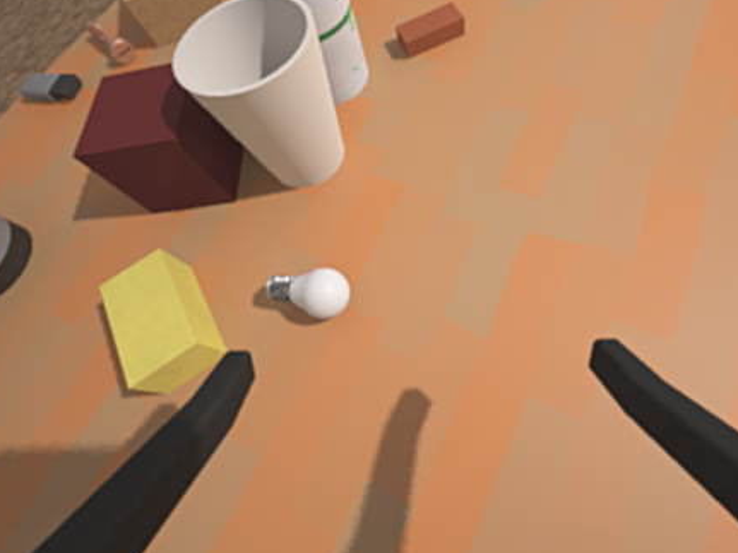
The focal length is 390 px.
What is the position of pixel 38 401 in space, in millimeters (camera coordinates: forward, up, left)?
(237, -71, 189)

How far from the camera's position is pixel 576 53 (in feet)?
0.799

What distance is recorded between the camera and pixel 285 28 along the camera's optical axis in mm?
206

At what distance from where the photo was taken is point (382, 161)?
0.807 feet

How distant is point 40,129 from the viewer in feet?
1.110

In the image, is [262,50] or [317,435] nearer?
[317,435]

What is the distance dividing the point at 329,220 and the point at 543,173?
0.129 metres

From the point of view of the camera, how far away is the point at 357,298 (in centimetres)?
21.5

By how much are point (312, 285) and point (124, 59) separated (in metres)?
0.304

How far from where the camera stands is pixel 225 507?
7.52 inches

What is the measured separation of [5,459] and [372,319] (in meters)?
0.215

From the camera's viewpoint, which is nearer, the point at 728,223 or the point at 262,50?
the point at 728,223

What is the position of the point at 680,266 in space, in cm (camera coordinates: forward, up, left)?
(18.2, 0.5, -15.3)

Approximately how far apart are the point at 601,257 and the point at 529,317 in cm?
4.9

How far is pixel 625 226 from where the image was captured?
19.5 cm

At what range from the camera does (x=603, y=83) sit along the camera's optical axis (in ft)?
0.756
